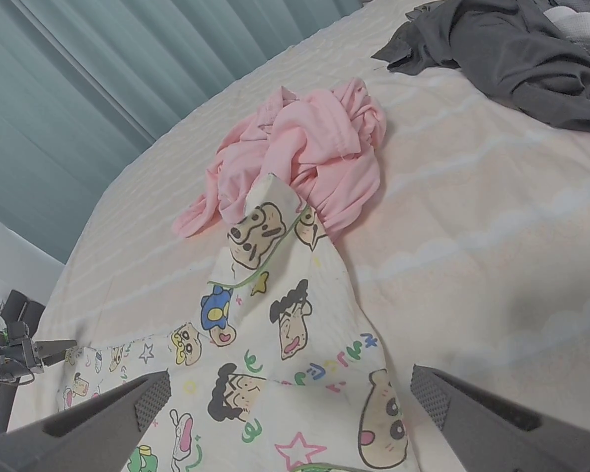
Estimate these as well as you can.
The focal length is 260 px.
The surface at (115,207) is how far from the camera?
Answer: Around 31.0 in.
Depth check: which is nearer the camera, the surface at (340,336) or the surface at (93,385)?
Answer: The surface at (340,336).
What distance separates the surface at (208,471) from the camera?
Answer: Around 5.5 in.
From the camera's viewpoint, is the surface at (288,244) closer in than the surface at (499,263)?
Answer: No.
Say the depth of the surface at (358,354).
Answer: Around 5.3 in.
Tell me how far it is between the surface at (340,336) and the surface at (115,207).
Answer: Around 36.7 in.
